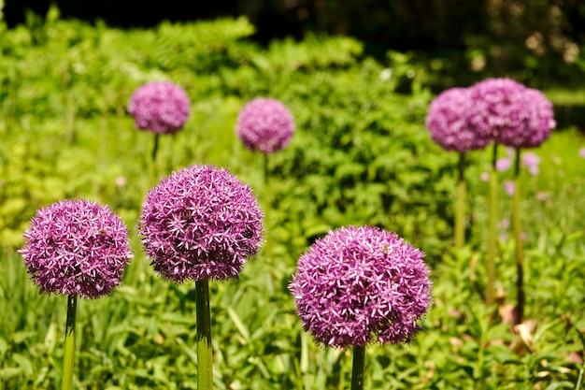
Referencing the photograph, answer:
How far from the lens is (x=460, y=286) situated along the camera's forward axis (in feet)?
12.3

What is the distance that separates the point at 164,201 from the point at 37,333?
5.65ft

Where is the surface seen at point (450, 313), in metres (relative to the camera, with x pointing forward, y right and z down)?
(4.05, 0.89, 0.66)

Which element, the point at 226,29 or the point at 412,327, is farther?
the point at 226,29

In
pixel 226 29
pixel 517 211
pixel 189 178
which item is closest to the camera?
pixel 189 178

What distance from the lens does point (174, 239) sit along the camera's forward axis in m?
2.06

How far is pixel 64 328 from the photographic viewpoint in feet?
11.6

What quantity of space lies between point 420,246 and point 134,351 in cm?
301

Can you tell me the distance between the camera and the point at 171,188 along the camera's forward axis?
2.08m

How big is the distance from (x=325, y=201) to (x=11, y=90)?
2.75 metres

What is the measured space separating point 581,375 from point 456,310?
1.18 m

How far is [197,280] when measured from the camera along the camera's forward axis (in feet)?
6.96

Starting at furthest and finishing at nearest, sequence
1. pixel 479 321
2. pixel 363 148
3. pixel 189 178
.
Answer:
pixel 363 148 > pixel 479 321 > pixel 189 178

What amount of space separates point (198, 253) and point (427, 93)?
4204mm

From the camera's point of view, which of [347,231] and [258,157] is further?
[258,157]

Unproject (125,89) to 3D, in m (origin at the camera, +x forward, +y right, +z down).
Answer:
(7.70, -1.77, -1.12)

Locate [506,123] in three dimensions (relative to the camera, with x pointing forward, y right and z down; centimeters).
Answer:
(392, 115, -38)

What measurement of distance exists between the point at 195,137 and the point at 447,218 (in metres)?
3.06

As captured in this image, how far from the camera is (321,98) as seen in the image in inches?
250

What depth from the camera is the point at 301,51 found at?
10883mm

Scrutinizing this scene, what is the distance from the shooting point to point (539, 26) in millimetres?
18281

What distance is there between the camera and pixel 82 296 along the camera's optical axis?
2.21 metres

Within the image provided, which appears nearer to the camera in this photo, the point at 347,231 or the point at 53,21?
the point at 347,231
